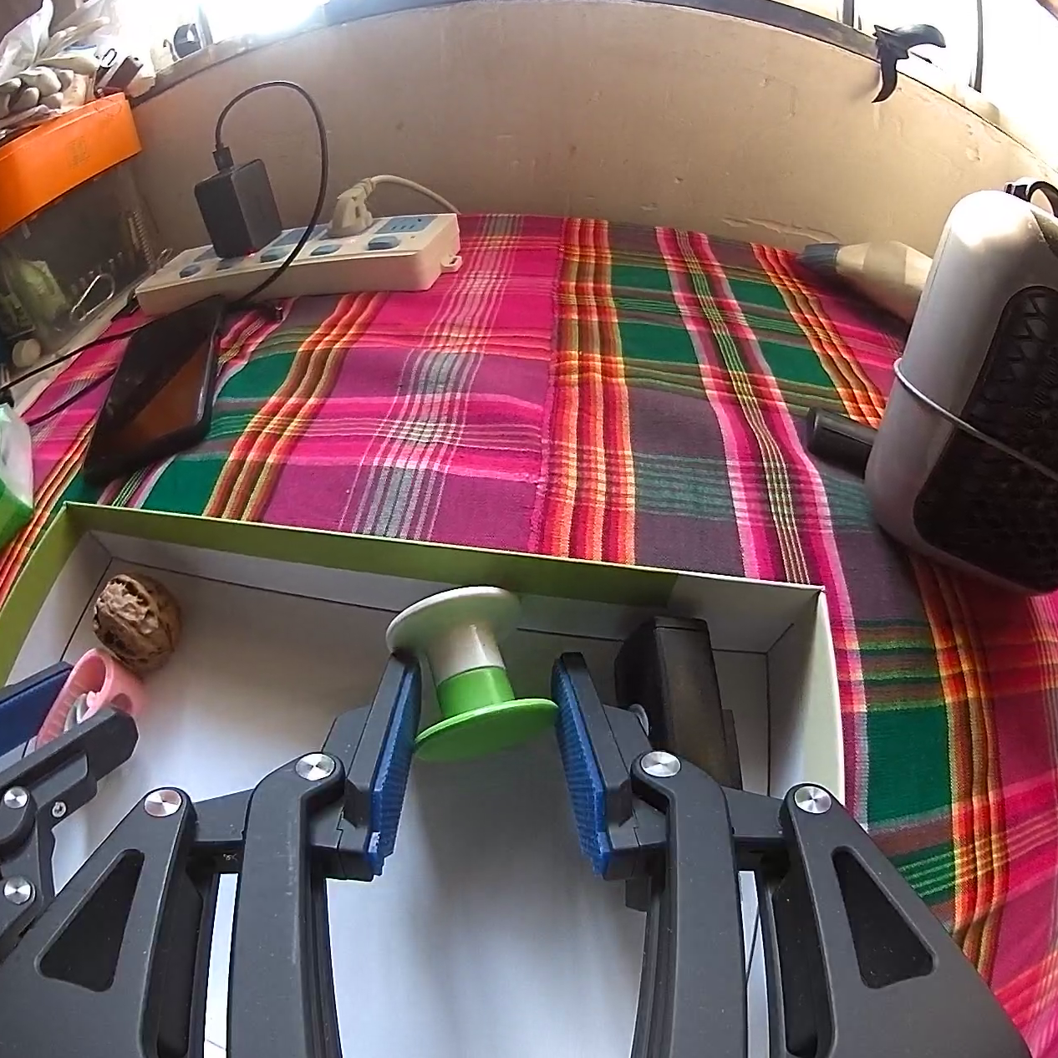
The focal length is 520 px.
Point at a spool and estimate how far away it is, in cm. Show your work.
Pixel: (454, 628)
Endpoints: (449, 590), (492, 751)
Size in the image = √((492 − 449)² + (751 − 590)²) = 167 px
Real size ≈ 3.7 cm
Distance from the camera = focal length × real size / size in the image = 520 × 3.7 / 167 = 11.5 cm
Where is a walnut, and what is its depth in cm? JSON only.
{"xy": [139, 621], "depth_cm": 12.5}
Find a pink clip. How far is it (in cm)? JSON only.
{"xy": [97, 678], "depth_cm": 12.3}
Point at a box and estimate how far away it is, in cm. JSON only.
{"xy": [486, 945], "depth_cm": 9.2}
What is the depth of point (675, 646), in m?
0.10
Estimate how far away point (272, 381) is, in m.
0.23
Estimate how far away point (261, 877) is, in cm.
5.3
